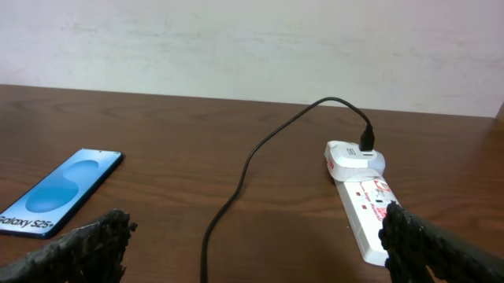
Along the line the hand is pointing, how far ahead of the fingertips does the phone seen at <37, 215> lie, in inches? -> 6.0
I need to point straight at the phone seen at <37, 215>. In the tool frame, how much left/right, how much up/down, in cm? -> left 24.3 / down 12.7
